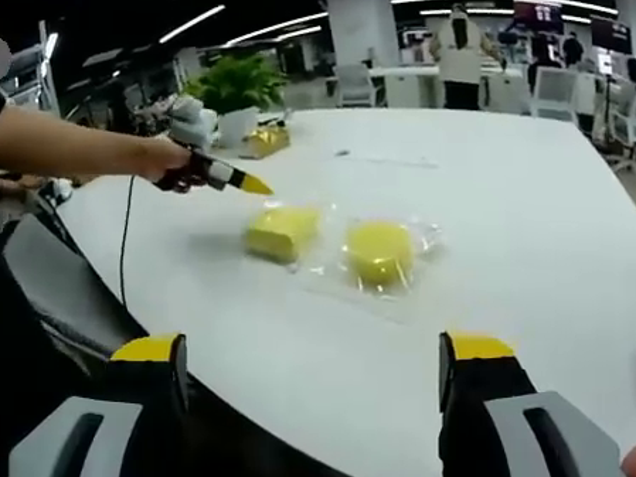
closest to cam between the potted plant and the yellow silicone block at pixel (380, 246)?
Answer:
the yellow silicone block
How much is the width of the yellow silicone block at pixel (380, 246)? Roughly is fine.
Answer:
0.07m
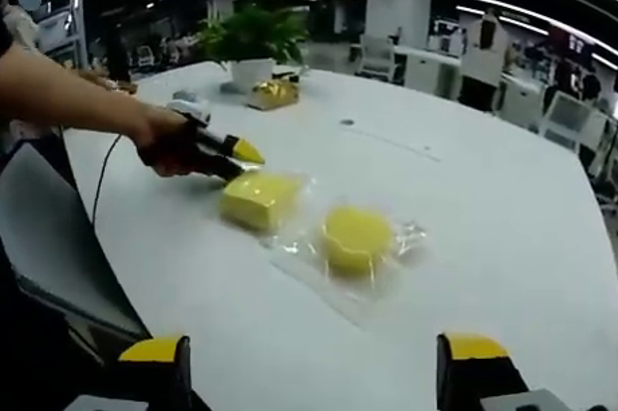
closest to cam between the round yellow silicone block at pixel (355, 233) and the potted plant?
Answer:
the round yellow silicone block
How much is the width of the round yellow silicone block at pixel (355, 233)? Roughly is fine.
Answer:
0.07m
